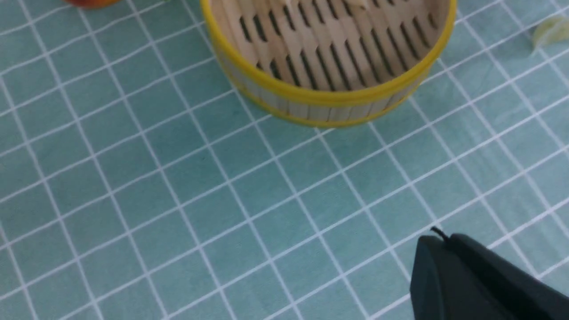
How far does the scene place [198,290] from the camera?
33.7 centimetres

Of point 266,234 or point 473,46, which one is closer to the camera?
point 266,234

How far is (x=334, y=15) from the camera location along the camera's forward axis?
384 millimetres

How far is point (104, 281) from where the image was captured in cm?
33.9

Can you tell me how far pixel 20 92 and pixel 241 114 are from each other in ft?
0.696

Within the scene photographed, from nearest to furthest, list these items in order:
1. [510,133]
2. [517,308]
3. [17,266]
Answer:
[517,308] < [17,266] < [510,133]

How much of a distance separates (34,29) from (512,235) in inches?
19.56

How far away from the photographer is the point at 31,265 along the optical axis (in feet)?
1.122

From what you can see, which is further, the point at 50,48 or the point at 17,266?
the point at 50,48

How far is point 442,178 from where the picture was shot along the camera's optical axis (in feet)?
1.217

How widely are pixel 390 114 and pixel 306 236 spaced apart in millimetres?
144

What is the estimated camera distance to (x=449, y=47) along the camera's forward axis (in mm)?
411

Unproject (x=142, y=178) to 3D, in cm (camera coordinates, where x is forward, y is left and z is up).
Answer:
(36.4, 13.2, -1.3)

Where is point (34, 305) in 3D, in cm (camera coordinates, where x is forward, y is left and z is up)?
(33.3, 20.9, -11.6)

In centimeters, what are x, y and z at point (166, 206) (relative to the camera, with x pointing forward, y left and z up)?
(35.7, 10.8, -3.7)

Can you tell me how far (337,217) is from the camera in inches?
14.11

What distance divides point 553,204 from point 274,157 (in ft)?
0.843

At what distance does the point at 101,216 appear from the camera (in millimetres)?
354

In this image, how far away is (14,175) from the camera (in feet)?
1.194

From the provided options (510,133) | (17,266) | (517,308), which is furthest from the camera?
(510,133)

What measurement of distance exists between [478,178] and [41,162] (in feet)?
1.314

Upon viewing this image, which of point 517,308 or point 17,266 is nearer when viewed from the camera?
point 517,308

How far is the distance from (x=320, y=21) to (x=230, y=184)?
0.175 m
